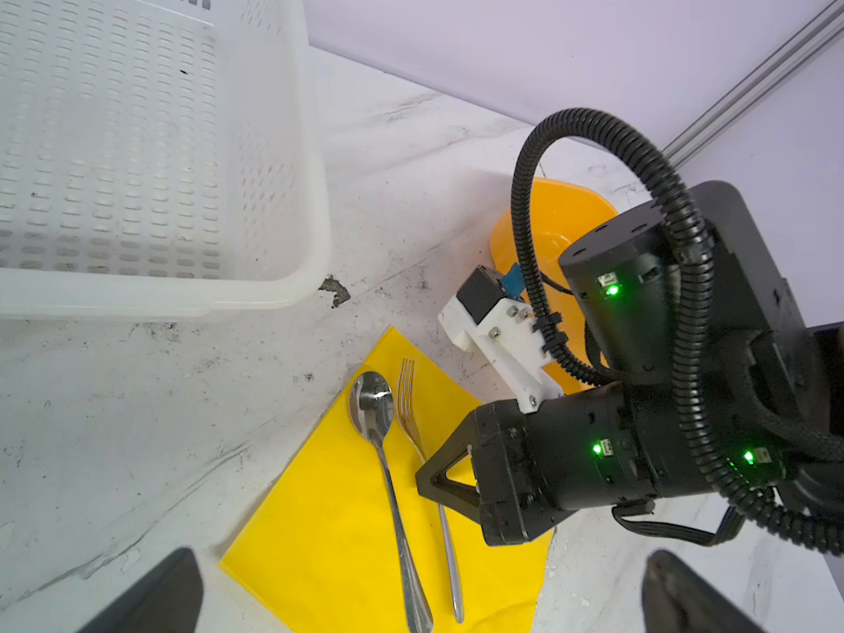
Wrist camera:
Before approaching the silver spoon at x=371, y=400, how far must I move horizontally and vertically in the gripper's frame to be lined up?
Shift 3.7 cm to the left and 9.8 cm down.
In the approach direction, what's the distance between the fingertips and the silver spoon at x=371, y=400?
Close to 19.7 cm.
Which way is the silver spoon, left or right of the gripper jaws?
The answer is left.
